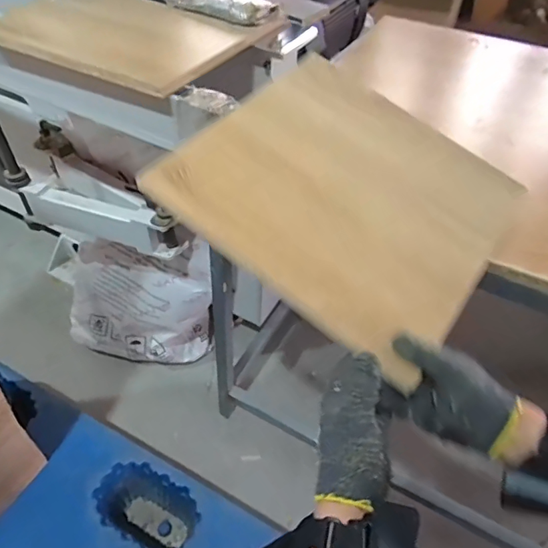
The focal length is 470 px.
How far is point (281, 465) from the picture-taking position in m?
1.128

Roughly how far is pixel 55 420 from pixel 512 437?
1.022 metres

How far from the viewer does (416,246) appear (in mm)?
552

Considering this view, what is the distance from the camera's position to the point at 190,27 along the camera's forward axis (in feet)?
2.595

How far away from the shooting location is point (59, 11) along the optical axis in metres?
0.785

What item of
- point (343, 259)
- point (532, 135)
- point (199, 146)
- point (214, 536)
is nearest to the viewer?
point (343, 259)

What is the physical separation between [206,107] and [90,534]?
2.786 ft

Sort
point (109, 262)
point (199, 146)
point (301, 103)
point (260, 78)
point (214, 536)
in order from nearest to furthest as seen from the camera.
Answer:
point (199, 146)
point (301, 103)
point (260, 78)
point (214, 536)
point (109, 262)

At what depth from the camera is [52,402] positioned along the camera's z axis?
1.133 m

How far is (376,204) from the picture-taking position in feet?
1.863

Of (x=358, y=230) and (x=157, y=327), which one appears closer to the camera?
(x=358, y=230)

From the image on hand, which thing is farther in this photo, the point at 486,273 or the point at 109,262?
the point at 109,262

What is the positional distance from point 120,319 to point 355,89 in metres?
0.863

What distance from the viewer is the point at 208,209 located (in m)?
0.523

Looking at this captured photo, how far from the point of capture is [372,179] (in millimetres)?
583

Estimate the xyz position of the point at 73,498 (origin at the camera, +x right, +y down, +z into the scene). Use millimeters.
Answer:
(-418, 466, 967)

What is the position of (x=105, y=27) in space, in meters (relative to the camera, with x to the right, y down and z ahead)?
(-0.282, -0.413, 0.780)

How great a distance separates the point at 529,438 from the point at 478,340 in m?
1.094

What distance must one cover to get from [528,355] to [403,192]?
1.039m

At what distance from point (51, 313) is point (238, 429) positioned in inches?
28.56

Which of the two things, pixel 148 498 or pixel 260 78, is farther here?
pixel 148 498

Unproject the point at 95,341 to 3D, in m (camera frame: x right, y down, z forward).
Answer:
(-0.511, 0.192, 1.331)

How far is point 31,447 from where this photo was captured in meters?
0.944
